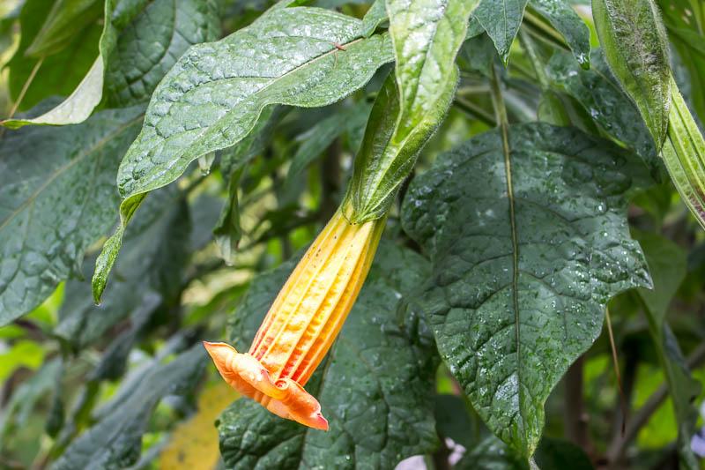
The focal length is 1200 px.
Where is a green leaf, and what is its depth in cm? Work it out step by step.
Pixel: (523, 261)
Edges: (497, 433), (545, 126)
Apparent span = √((545 − 497)² + (433 − 126)²) = 311 px
Actual span ≈ 16.6 cm
Distance = focal length × actual span ÷ apparent span = 1200 × 16.6 ÷ 311 = 64.1 cm
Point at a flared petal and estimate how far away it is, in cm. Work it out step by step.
Pixel: (264, 387)
Edges: (204, 345), (327, 426)
Apparent span = √((327 − 204)² + (426 − 345)²) = 147 px
Actual span ≈ 7.1 cm
Distance = focal length × actual span ÷ apparent span = 1200 × 7.1 ÷ 147 = 58.0 cm
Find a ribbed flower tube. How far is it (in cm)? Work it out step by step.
Pixel: (302, 322)
Edges: (258, 401), (360, 223)
Apparent span = √((360 − 258)² + (401 − 223)²) = 205 px
Actual span ≈ 10.2 cm
Distance = focal length × actual span ÷ apparent span = 1200 × 10.2 ÷ 205 = 59.7 cm
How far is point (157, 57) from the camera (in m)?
0.73
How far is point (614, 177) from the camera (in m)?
0.67
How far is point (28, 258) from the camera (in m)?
0.76
